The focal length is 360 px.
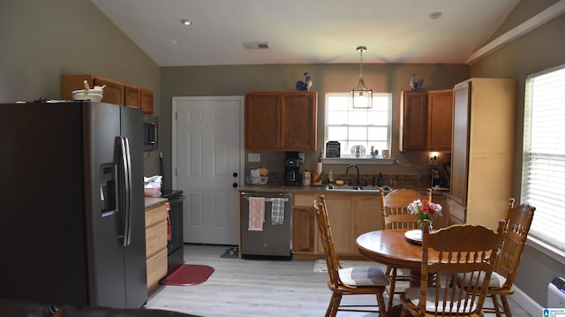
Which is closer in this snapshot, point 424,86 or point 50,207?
point 50,207

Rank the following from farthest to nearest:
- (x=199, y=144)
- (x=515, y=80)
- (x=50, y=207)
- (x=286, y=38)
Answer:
1. (x=199, y=144)
2. (x=286, y=38)
3. (x=515, y=80)
4. (x=50, y=207)

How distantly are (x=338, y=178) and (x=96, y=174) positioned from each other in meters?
3.22

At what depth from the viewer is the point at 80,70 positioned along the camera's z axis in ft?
11.9

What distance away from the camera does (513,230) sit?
8.49 feet

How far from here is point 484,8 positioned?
3.57m

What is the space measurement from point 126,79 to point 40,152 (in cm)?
216

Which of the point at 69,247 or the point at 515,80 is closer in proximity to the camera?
the point at 69,247

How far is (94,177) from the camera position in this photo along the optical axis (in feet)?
7.95

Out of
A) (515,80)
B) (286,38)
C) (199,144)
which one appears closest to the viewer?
(515,80)

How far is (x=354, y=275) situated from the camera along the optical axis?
8.81ft

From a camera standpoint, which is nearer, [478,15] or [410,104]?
[478,15]

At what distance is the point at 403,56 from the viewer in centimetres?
459

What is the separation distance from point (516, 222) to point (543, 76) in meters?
1.38

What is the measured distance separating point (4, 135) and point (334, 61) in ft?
12.0

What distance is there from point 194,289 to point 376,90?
334 centimetres

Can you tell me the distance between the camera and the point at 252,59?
486 centimetres

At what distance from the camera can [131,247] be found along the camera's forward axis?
2885mm

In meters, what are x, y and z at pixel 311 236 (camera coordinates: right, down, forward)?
(0.35, 0.96, 4.43)

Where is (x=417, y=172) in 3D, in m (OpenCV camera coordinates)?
(1.82, 0.19, 4.84)

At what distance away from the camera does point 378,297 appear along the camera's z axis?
257 centimetres

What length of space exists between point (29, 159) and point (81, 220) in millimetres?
554

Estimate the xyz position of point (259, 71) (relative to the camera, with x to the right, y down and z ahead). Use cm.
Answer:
(-33, -121, 498)
